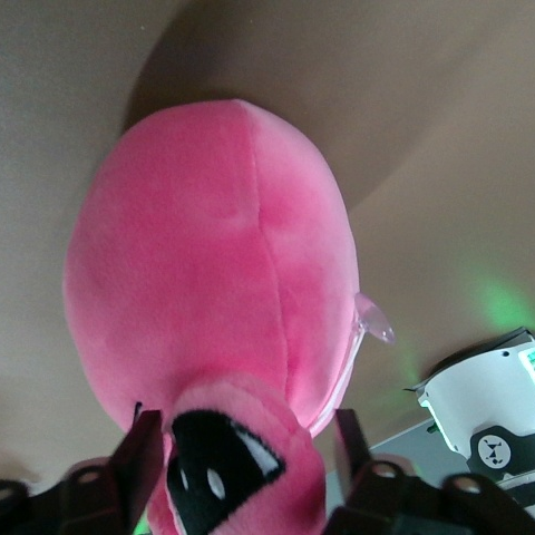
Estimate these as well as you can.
If the end effector should aim straight at the pink toy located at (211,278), what in-plane move is needed in inches? Answer in JSON. Use signs: + is right and up. Answer: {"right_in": -0.5, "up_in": 2.3}
From this vantage point, how far off is the pink toy in inches? Answer in JSON. Answer: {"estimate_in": 6.0}
